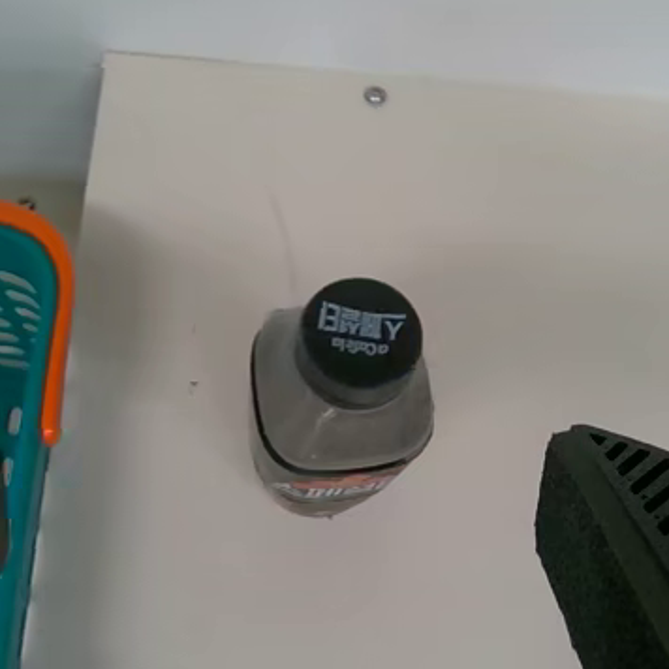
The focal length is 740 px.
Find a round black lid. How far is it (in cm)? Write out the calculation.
Location: (363, 331)
Opposite edges: (359, 279), (359, 406)
Size in pixels = 406 - 279 = 127 px
True size ≈ 4.1 cm
Depth = focal length * true size / size in pixels = 740 * 4.1 / 127 = 23.9 cm
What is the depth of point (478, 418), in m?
0.403
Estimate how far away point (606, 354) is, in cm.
42.5
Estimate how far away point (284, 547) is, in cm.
36.9
